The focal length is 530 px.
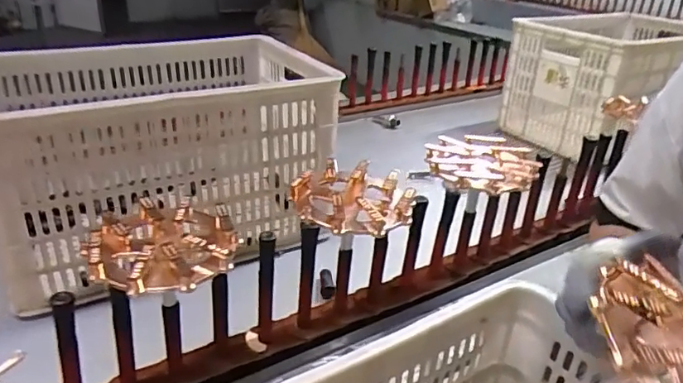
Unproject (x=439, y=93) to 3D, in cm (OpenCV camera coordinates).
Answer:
(27.1, -27.3, 149.0)

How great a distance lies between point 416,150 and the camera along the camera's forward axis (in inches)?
49.86

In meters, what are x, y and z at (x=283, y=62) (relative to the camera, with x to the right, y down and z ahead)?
(-0.091, -0.203, 0.841)

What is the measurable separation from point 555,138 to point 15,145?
1063 mm

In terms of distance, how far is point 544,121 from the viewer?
4.033 feet

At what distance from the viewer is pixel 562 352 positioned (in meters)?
0.57

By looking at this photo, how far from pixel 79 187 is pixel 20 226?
0.246 feet

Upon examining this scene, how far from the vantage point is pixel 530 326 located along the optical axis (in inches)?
23.46

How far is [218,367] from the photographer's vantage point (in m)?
0.57

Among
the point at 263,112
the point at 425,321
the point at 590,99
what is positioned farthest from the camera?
the point at 590,99

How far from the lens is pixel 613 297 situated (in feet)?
1.13

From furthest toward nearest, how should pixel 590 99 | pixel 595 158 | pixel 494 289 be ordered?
1. pixel 590 99
2. pixel 595 158
3. pixel 494 289

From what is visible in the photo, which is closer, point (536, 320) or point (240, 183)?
point (536, 320)

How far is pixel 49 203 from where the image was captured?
1.917ft

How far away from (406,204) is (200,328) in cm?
32.4

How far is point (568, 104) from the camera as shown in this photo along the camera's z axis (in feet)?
3.79

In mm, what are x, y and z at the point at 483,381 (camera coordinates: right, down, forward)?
(171, 230, 646)

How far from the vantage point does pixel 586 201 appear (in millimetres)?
913

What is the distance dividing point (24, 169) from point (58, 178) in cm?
3.6

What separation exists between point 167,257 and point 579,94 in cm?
95.2

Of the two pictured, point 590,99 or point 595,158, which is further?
point 590,99

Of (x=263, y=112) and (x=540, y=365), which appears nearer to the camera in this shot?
(x=540, y=365)

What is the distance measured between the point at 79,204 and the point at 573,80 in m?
0.96
